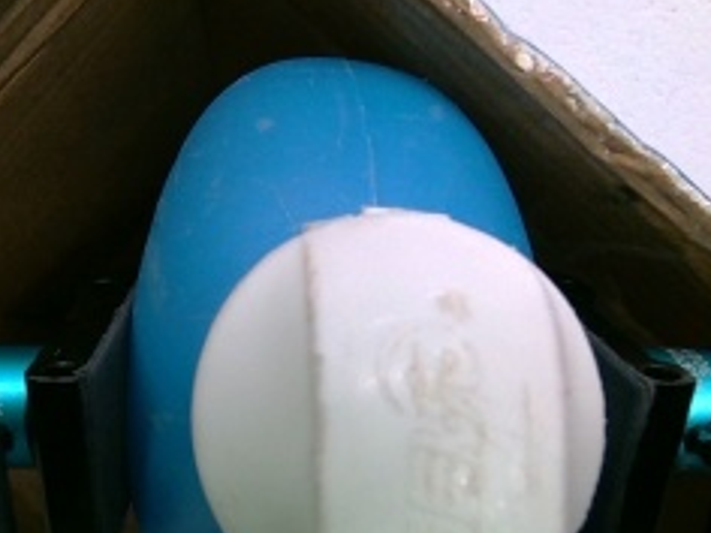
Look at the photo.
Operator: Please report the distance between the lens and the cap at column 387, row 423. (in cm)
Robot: The z-distance from the camera to the cap at column 387, row 423 is 5.9 cm.
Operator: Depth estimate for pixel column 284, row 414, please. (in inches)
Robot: The estimated depth of pixel column 284, row 414 from the camera is 2.5 in.
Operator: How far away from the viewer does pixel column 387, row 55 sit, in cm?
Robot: The depth of pixel column 387, row 55 is 8.7 cm.
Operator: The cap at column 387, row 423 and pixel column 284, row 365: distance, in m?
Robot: In the real scene, the cap at column 387, row 423 and pixel column 284, row 365 are separated by 0.012 m, point to point.
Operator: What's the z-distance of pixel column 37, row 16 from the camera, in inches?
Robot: The z-distance from the camera to pixel column 37, row 16 is 3.6 in.
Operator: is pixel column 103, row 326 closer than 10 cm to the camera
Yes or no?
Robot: yes
